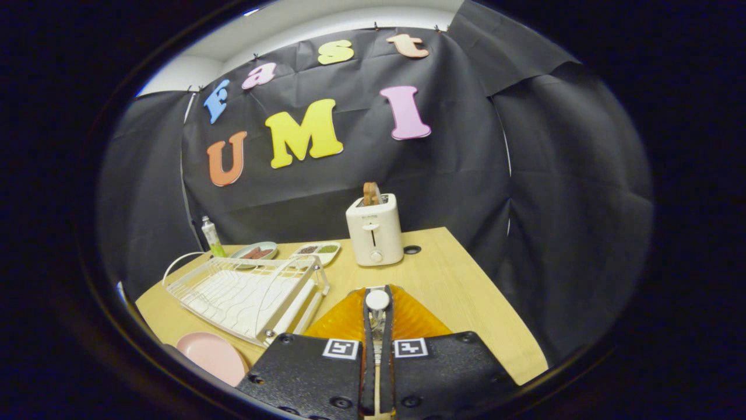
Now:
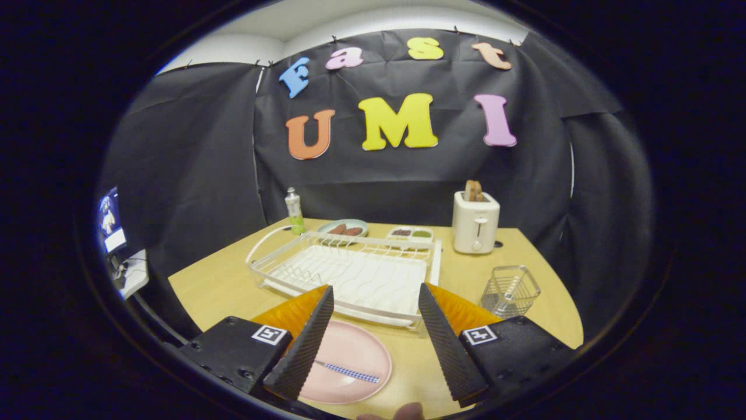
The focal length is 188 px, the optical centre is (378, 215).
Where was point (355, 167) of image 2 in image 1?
[267, 187]
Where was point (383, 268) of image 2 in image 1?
[270, 290]
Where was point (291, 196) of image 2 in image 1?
[206, 224]
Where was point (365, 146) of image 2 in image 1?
[273, 164]
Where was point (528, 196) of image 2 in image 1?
[458, 188]
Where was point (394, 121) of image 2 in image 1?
[298, 133]
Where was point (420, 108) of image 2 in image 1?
[323, 115]
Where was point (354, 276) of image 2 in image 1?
[243, 299]
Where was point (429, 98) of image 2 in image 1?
[331, 102]
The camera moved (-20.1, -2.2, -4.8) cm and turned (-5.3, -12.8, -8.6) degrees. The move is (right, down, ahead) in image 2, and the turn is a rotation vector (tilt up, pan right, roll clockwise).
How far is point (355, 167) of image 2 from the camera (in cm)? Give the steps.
In image 1: (267, 187)
Lens distortion: too large to triangulate
Depth: about 85.9 cm
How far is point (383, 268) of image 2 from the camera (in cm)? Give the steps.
In image 1: (270, 290)
Lens distortion: too large to triangulate
Depth: about 46.2 cm
